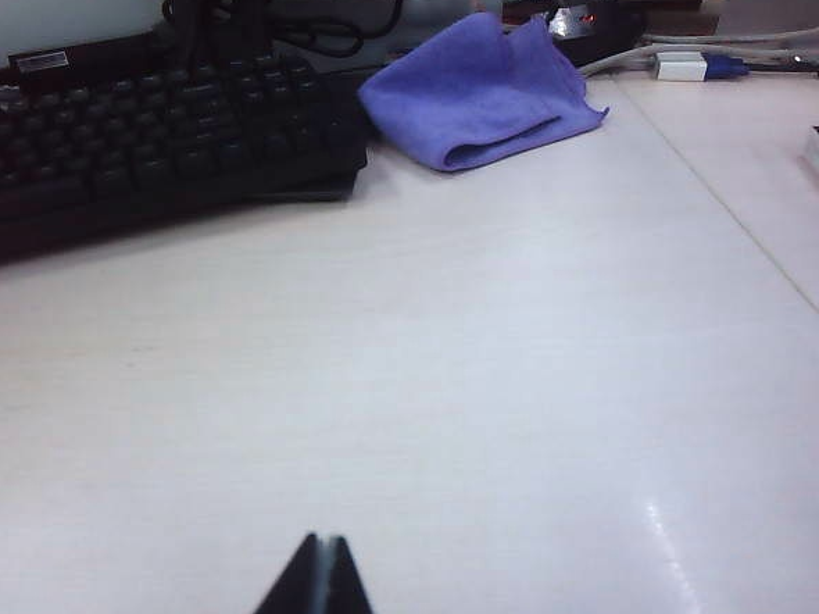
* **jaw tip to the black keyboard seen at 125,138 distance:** 36.3cm.
